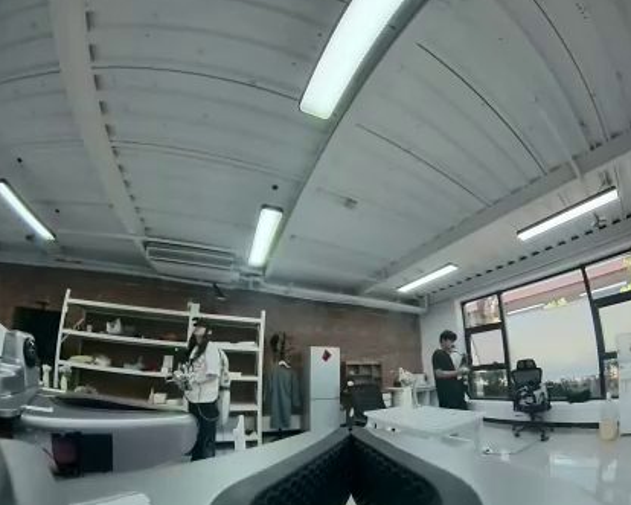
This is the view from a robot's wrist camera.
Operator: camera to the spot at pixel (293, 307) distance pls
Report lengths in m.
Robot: It's 4.185 m away.
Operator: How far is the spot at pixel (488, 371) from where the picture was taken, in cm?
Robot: 332.0 cm or so.
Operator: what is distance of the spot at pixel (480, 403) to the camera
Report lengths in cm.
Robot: The spot at pixel (480, 403) sits about 301.0 cm away.
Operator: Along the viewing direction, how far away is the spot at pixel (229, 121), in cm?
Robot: Approximately 178.4 cm.
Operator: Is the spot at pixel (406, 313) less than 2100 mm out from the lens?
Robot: no
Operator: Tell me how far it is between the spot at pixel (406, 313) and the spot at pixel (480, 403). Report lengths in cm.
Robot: Looks like 261.7 cm.
